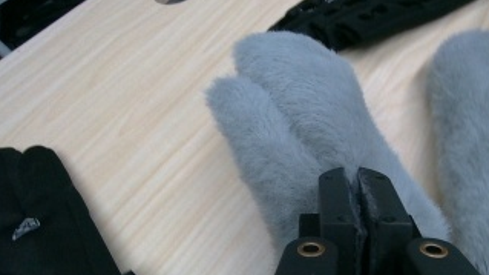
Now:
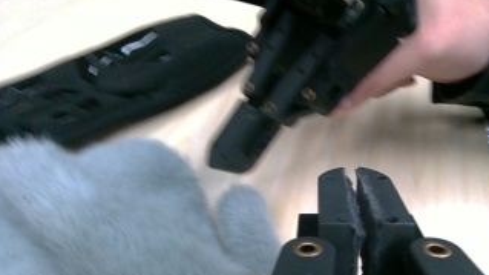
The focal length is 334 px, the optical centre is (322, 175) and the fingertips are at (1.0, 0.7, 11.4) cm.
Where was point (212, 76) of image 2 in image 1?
out of view
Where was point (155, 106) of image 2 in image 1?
[426, 15]
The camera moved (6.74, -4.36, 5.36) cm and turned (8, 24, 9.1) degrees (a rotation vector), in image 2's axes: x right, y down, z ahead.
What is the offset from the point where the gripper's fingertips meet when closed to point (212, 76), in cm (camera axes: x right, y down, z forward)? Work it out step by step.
Same point in image 1: out of view, so can't triangulate
Depth by eye ~ 27.0 cm
Right of the camera = (x - centre x) * depth / focal length = (212 - 322) * 27.0 / 334 = -8.9 cm
Down from the camera = (y - centre y) * depth / focal length = (76 - 175) * 27.0 / 334 = -8.0 cm
Offset = (right, down, depth) - fingertips = (-8.9, -8.0, 27.0) - (1.0, 0.7, 11.4) = (-9.9, -8.7, 15.6) cm
Between the fingers? no
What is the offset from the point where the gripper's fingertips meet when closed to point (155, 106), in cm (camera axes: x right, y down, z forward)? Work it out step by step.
Same point in image 1: (426, 15)
Lens distortion: small
With the camera's turn undone = (426, 15) rotated by (-8, -24, -9.1) degrees = (261, 70)
Parallax in x = 261 - 155 = 106 px
Pixels from centre = 261 - 322 = -61 px
Depth = (focal length * move right - pixels from centre * move ahead) / parallax = (334 * 6.74 - (-61) * 5.36) / 106 = (2251.16 - (-326.96)) / 106 = 2578.12 / 106 = 24.3 cm
Right of the camera = (x - centre x) * depth / focal length = (155 - 322) * 24.3 / 334 = -12.2 cm
Down from the camera = (y - centre y) * depth / focal length = (106 - 175) * 24.3 / 334 = -5.0 cm
Offset = (right, down, depth) - fingertips = (-12.2, -5.0, 24.3) - (1.0, 0.7, 11.4) = (-13.2, -5.7, 12.9) cm
Between the fingers? no
